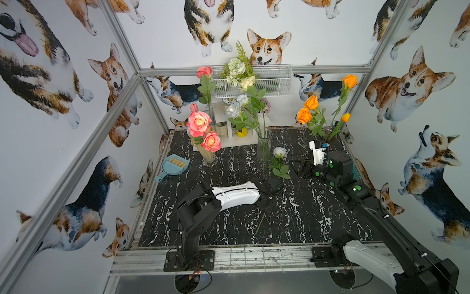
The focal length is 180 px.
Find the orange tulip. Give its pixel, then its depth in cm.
(346, 117), 85.7 cm
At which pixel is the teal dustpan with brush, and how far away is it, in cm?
(173, 164), 104.6 cm
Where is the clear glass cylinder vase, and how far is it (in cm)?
(264, 137), 99.9 cm
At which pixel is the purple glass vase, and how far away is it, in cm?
(327, 134), 95.0 cm
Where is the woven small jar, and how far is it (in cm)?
(221, 128), 113.6 cm
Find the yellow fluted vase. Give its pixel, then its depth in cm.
(209, 160), 104.0 cm
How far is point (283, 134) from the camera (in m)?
1.22
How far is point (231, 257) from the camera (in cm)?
76.5
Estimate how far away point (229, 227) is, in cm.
84.1
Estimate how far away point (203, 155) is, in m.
0.99
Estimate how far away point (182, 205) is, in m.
0.51
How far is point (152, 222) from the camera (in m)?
0.86
